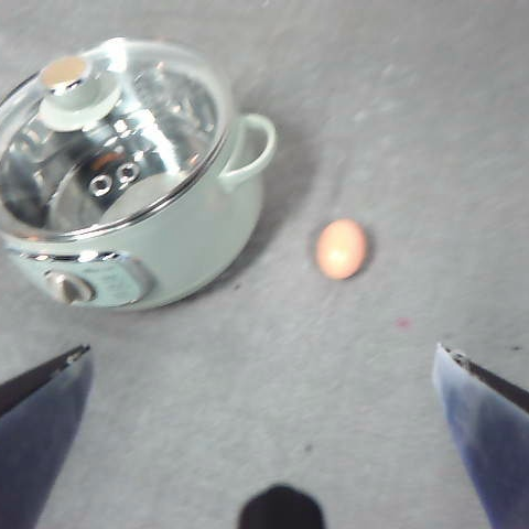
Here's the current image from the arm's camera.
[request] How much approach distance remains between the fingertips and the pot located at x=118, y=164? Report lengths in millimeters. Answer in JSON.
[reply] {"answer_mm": 403}
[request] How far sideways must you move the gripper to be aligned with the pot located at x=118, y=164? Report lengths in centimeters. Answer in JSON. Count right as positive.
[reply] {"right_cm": -16.2}
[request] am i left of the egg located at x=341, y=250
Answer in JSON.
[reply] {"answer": true}
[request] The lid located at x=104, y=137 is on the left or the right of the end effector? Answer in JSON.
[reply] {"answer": "left"}
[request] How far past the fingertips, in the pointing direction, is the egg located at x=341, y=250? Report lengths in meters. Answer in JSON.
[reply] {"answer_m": 0.298}
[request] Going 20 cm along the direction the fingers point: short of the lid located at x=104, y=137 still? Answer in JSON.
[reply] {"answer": true}
